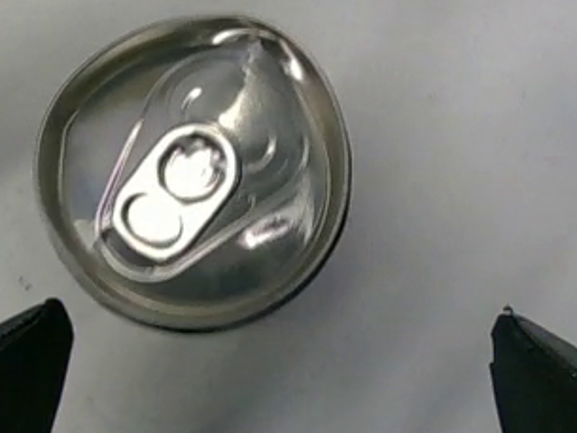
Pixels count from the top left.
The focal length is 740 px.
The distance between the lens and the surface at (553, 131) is 310 millimetres.
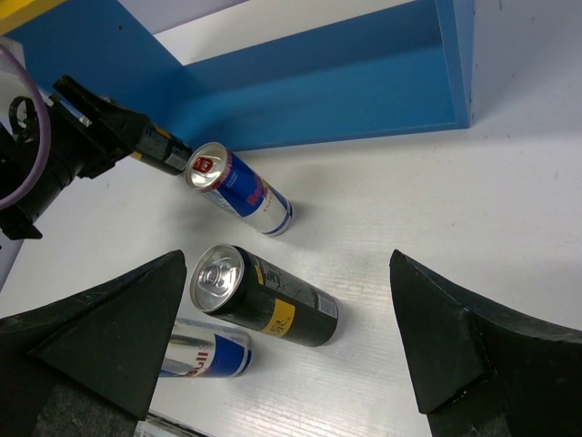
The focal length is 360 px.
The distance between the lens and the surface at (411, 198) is 370 millimetres.
